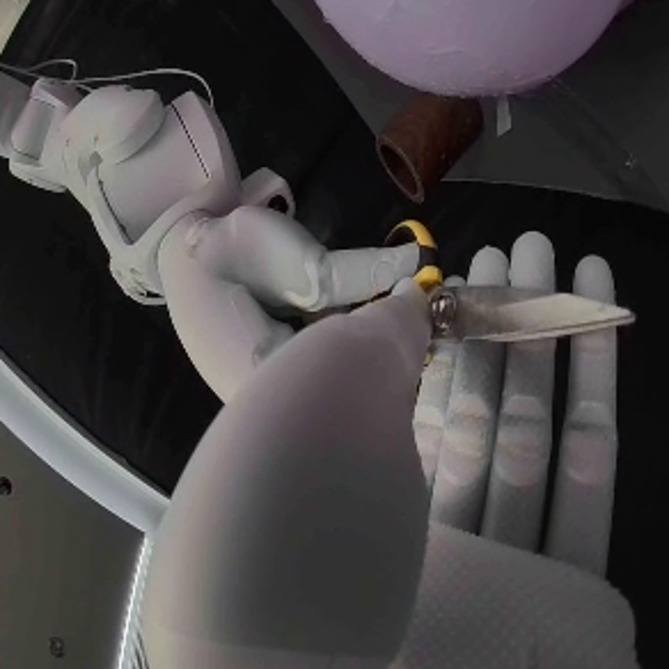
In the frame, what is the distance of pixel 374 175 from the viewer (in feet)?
3.886

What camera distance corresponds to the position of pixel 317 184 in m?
1.161

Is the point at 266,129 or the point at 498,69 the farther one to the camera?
the point at 266,129

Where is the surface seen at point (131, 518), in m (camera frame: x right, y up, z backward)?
(-0.989, -0.677, -1.211)

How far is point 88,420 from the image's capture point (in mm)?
1239

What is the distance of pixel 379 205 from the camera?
1225mm

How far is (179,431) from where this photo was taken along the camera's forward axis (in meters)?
1.393

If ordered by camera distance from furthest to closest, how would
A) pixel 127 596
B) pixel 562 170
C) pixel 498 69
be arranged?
pixel 127 596 > pixel 562 170 > pixel 498 69

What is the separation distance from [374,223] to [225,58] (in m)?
0.761

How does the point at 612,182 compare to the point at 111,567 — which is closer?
the point at 612,182

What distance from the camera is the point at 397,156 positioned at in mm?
352

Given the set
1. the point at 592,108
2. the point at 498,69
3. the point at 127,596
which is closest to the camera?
the point at 498,69

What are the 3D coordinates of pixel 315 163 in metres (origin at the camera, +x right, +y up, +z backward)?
(-0.080, 0.523, -1.132)

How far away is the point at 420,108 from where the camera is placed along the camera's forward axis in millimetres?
311

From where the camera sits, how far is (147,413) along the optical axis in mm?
1325

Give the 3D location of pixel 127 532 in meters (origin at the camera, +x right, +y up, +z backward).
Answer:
(-0.997, -0.717, -1.168)

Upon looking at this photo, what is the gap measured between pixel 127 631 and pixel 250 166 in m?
1.543

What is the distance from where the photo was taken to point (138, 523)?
1228 mm

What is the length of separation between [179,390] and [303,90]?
3.735 ft

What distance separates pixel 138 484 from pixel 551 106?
1.821 m

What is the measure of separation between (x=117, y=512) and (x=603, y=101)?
1774 mm

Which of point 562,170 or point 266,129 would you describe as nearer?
point 562,170

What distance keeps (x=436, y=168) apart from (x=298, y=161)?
3.020 ft
